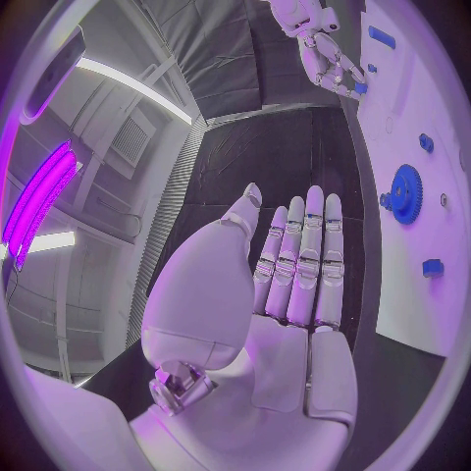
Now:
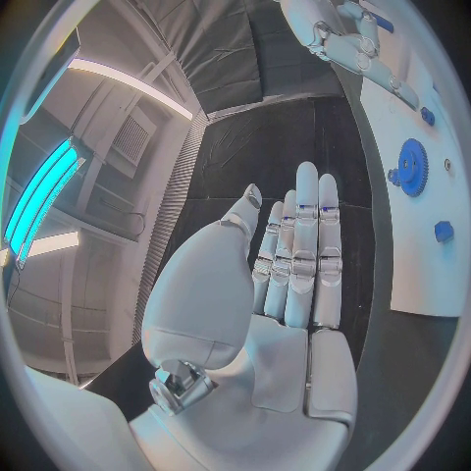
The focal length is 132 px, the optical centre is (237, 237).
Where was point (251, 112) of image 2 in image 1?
[250, 120]
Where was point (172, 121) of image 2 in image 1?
[171, 124]
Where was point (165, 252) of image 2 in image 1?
[160, 256]
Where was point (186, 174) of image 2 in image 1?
[184, 178]
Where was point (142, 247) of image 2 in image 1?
[138, 250]
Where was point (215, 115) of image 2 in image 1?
[214, 121]
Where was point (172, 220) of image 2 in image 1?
[168, 224]
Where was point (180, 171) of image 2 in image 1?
[177, 175]
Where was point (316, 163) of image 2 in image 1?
[313, 174]
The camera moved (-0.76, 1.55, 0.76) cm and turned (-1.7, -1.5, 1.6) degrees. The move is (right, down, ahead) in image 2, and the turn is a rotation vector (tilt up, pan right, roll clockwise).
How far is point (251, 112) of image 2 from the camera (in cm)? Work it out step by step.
In image 1: (250, 120)
Lens distortion: too large to triangulate
Depth: about 101.8 cm
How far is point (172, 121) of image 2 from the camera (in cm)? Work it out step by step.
In image 1: (171, 124)
Lens distortion: too large to triangulate
Depth: about 178.6 cm
